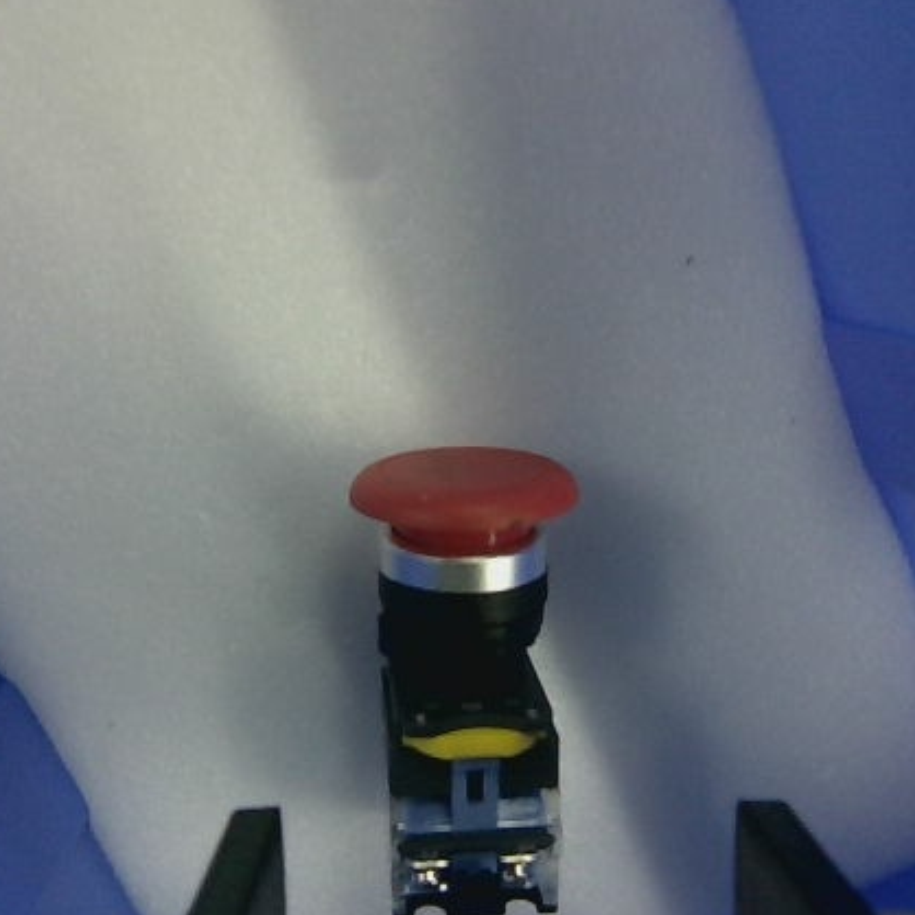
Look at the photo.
| forward gap from the fingertips along the gripper's axis to the red button at (465, 614) | 1.2 centimeters |
| jaw alignment to the red button at (465, 614) | Left by 0.6 centimeters / up by 3.5 centimeters |
